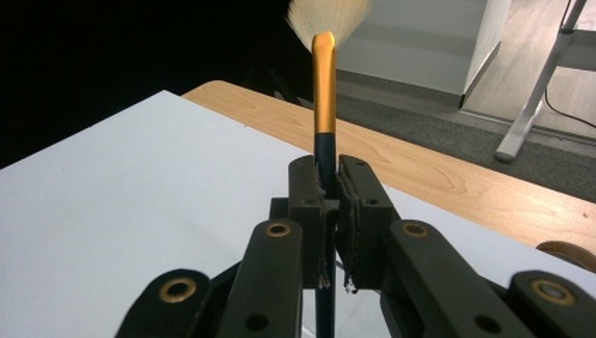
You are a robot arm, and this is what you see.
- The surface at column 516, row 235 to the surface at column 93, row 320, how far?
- 13.6 inches
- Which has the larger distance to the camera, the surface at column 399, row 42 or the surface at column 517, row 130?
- The surface at column 399, row 42
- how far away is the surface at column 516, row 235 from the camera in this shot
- 10.3 inches
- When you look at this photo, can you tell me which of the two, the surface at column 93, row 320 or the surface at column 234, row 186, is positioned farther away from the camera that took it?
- The surface at column 234, row 186
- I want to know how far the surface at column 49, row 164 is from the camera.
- 14.7 inches
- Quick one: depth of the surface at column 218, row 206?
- 11.6 inches
